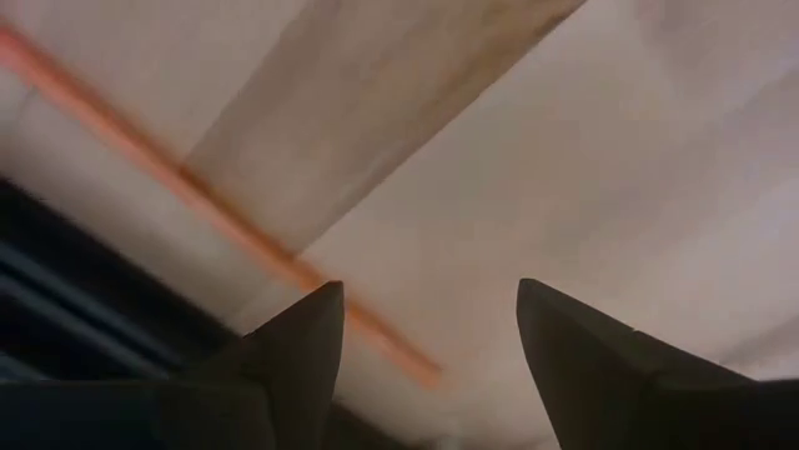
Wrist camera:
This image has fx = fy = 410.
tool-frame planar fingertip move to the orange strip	left by 11.2 cm; up by 6.1 cm
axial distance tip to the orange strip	2.3 cm
